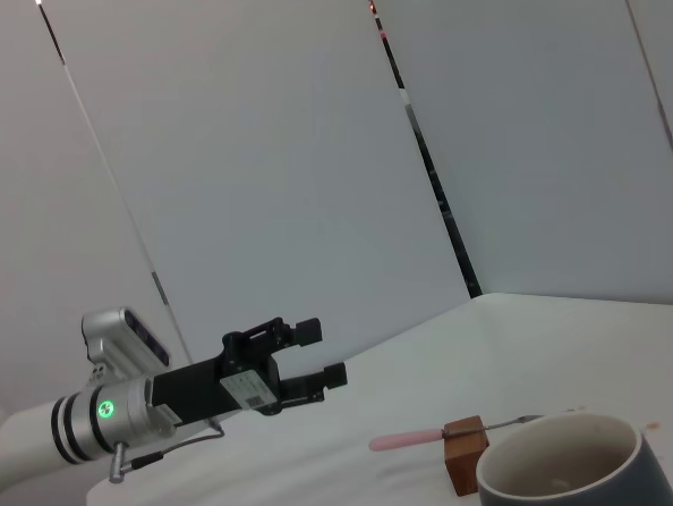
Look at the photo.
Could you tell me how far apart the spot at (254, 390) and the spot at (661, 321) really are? Approx. 40.3 cm
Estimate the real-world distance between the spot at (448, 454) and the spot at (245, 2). Approx. 62.0 cm
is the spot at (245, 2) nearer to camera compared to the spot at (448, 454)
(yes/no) No
